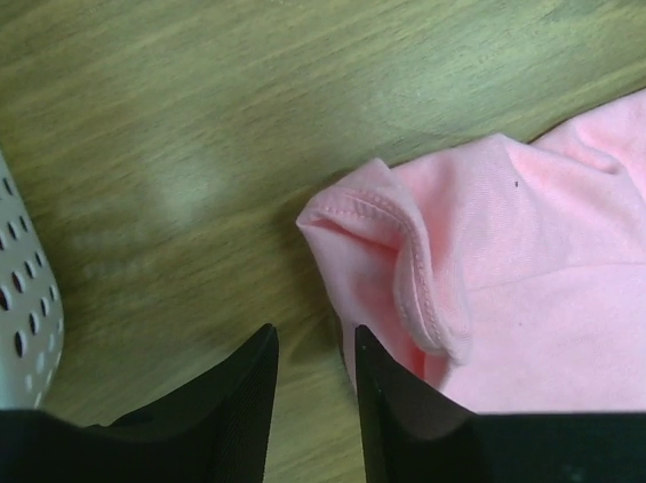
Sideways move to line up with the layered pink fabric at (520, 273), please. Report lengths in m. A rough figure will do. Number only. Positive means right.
+0.07
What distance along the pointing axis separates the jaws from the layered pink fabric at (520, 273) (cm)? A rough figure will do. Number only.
2
